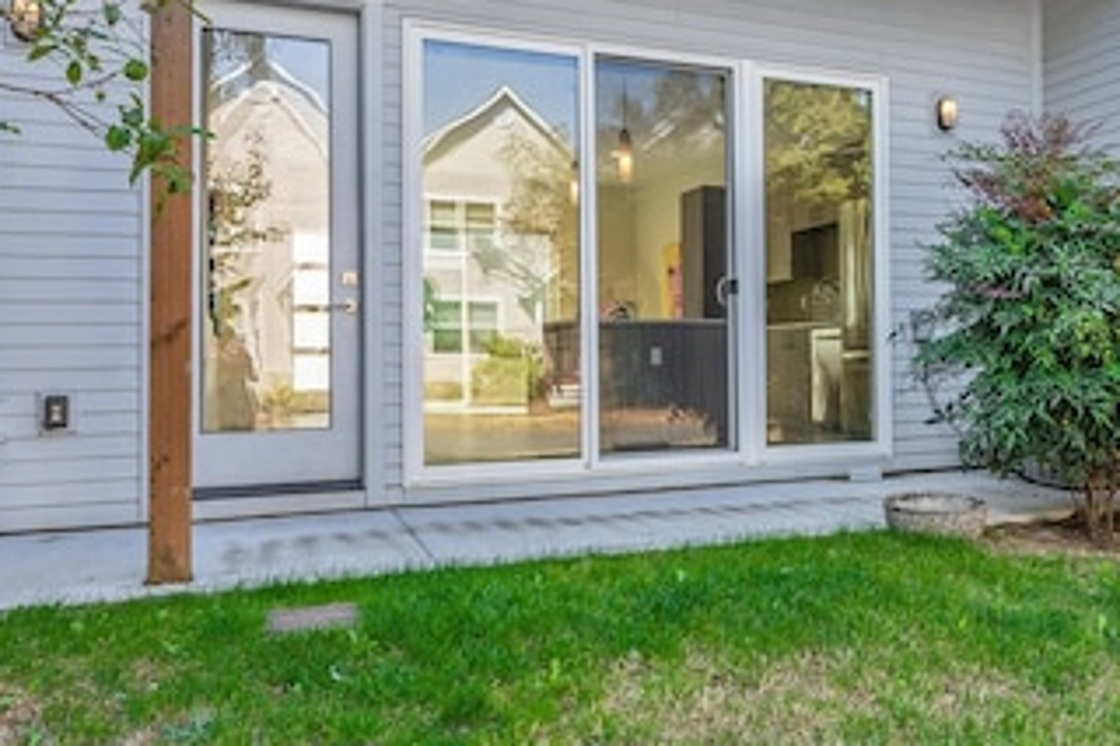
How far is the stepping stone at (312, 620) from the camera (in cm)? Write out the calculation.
Edge pixels: (265, 623), (360, 614)
Physical size ≈ 27.3 cm
Size in pixels = sqrt((360 - 265)^2 + (623 - 614)^2) = 95 px
Focal length ≈ 1070 px
Distance = focal length * physical size / size in pixels = 1070 * 27.3 / 95 = 307.5 cm
